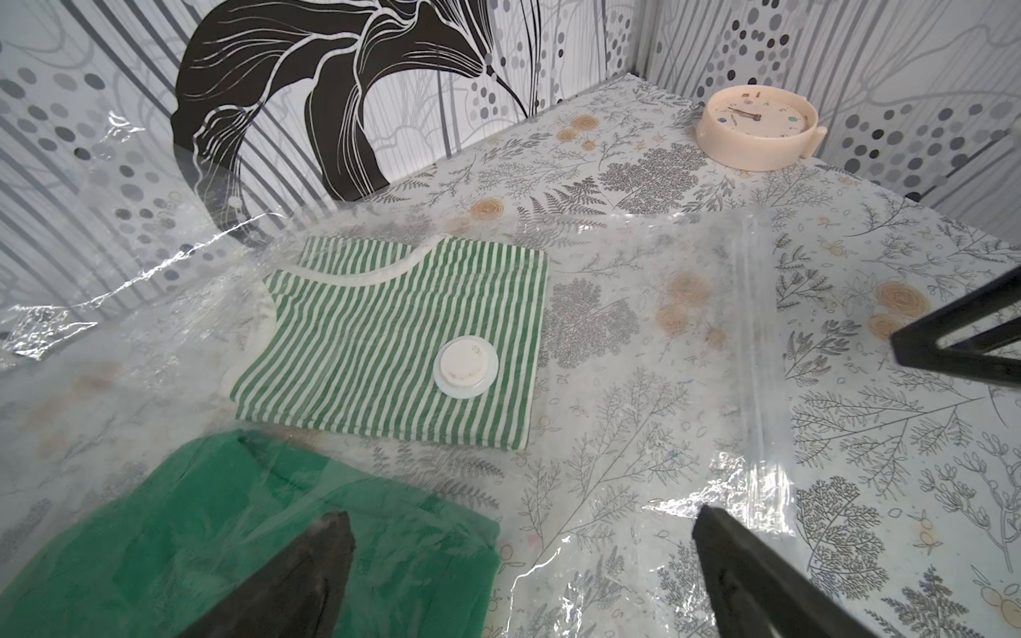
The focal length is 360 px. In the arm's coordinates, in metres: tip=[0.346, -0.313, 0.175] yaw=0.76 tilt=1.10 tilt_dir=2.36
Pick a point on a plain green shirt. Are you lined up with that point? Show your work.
Plain green shirt: pixel (221, 524)
Where the gripper would land if lowered vertically: (530, 564)
Error right in the image ≈ -0.211 m
Error up in the image ≈ 0.022 m
Image right, in the arm's axes = (cos(yaw), sin(yaw)) = (cos(0.76), sin(0.76)) = (0.725, 0.689)
Image up, in the arm's axes = (-sin(yaw), cos(yaw)) = (-0.689, 0.725)
Move = error right × image right + error up × image up = -0.211 × (0.725, 0.689) + 0.022 × (-0.689, 0.725) = (-0.168, -0.129) m
Goal = tip + move = (0.346, -0.313) + (-0.168, -0.129) = (0.178, -0.442) m
Distance to move = √((-0.168)² + (-0.129)²) = 0.212 m
Lined up (within 0.02 m)? 0.212 ≥ 0.02, so no
